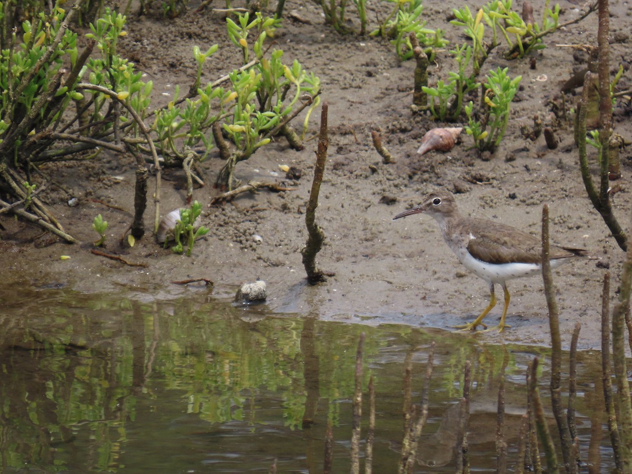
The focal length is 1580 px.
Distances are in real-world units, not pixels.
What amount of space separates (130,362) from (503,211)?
5.82 meters

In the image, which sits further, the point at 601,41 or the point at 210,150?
the point at 210,150

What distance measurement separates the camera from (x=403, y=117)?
18.4 metres

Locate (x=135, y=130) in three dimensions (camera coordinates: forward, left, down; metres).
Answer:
(16.06, 1.84, -1.08)

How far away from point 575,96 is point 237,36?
3.89 metres

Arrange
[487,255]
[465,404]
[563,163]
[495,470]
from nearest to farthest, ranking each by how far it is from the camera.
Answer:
[465,404] → [495,470] → [487,255] → [563,163]

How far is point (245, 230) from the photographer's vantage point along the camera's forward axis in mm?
15961

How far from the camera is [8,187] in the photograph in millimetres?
15258

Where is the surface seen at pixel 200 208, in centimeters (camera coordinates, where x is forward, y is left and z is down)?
(1500, 110, -27)

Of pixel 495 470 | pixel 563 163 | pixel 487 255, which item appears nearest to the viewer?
pixel 495 470

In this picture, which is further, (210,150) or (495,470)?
(210,150)

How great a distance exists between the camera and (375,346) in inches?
480

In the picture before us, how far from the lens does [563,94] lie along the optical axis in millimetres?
16937

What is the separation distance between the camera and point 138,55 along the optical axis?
19750 mm

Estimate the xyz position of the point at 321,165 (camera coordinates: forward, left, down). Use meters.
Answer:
(11.63, -0.04, -0.53)

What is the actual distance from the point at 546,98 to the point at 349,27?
377 cm

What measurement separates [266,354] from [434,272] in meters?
3.32

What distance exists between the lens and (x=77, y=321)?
13.0 metres

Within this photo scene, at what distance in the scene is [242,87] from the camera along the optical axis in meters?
15.7

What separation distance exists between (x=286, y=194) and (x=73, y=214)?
2274 mm

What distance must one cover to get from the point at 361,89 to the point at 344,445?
11.2 m

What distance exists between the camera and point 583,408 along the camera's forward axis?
9.63 m

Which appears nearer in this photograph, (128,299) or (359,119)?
(128,299)
